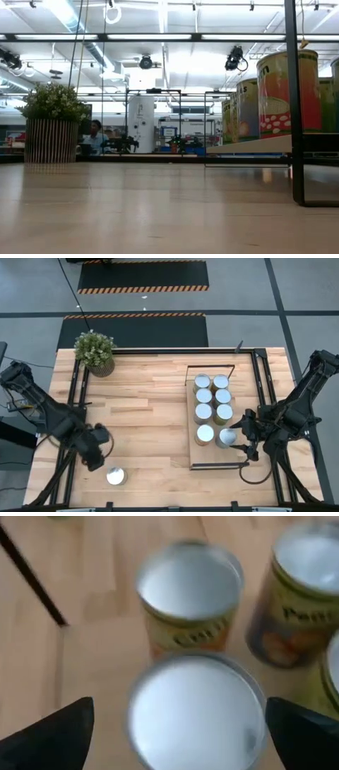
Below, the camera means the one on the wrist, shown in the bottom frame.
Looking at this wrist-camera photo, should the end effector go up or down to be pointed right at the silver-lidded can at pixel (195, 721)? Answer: Down.
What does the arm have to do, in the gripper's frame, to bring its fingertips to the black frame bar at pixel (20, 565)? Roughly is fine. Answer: 12 centimetres to the left, 5 centimetres up and 13 centimetres forward.
